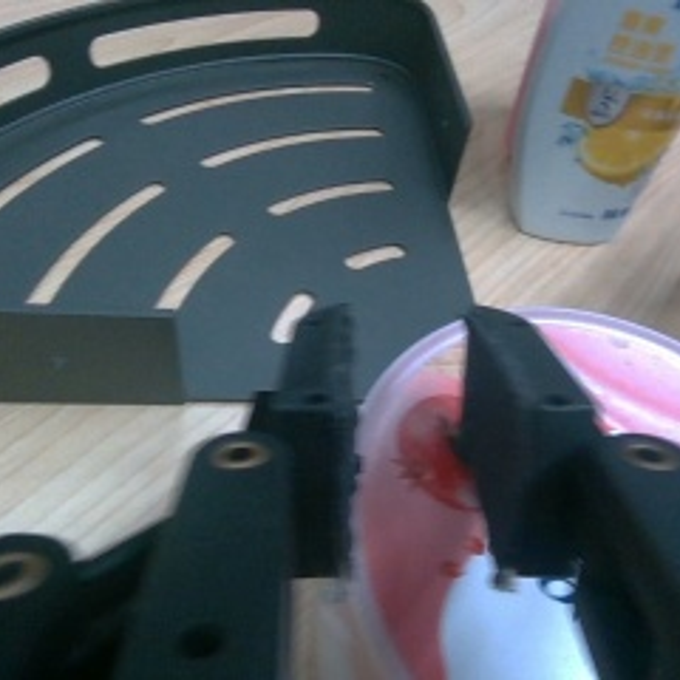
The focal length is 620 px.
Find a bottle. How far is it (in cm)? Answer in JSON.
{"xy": [627, 55], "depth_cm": 19.8}
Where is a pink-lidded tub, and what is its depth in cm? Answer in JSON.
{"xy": [641, 389], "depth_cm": 12.0}
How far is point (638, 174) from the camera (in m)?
0.234
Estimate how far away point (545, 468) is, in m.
0.073
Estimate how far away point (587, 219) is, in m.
0.247
